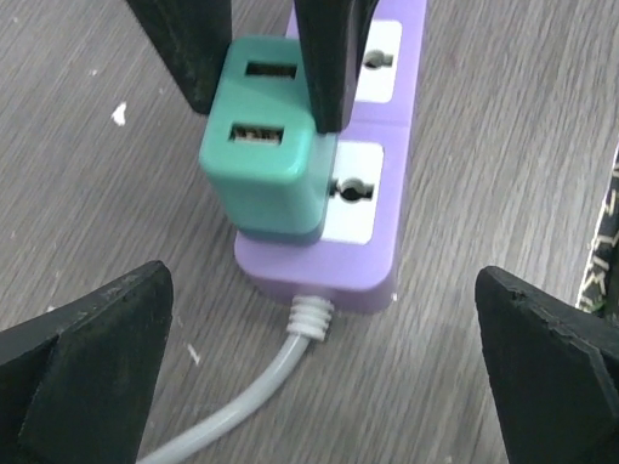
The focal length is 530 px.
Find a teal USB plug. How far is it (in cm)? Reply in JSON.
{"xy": [266, 157], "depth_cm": 11.9}
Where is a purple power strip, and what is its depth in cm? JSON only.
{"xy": [338, 271], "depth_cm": 15.5}
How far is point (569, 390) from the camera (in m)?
0.09
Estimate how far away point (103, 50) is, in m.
0.23
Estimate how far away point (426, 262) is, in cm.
18.3
